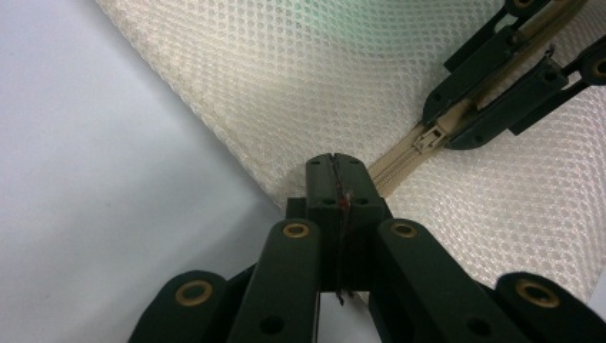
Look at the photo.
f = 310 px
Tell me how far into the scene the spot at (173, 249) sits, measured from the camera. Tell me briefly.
The camera is separated from the spot at (173, 249) by 10.4 centimeters.
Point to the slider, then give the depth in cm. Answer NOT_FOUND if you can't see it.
(428, 136), 12.2 centimeters
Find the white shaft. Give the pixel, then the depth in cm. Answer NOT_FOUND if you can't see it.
NOT_FOUND
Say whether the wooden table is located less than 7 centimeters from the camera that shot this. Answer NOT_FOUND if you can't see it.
NOT_FOUND
